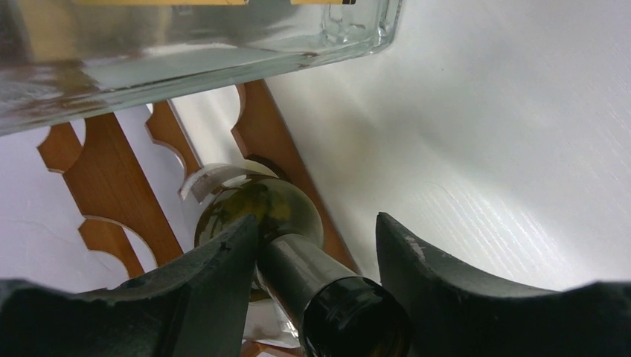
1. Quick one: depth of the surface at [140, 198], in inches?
about 7.5 in
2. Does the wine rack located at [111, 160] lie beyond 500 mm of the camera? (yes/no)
no
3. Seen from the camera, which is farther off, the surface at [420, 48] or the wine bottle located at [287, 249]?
the surface at [420, 48]
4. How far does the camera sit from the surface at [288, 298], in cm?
about 10.3 cm
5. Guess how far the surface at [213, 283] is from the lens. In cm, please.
about 8.5 cm
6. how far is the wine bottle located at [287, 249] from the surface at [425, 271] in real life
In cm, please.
about 5.5 cm
